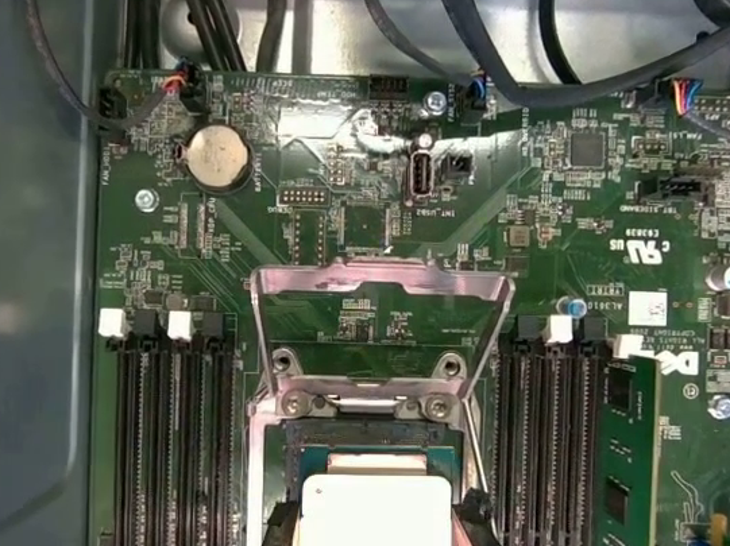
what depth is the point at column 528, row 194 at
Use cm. ~18.4cm.
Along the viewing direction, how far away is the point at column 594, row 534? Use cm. ~17.3cm.
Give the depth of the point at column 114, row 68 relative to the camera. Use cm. ~18.4cm.
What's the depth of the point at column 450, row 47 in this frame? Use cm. ~19.9cm.
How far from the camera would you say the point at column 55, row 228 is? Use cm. ~15.5cm.
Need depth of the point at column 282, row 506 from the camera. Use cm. ~14.6cm.
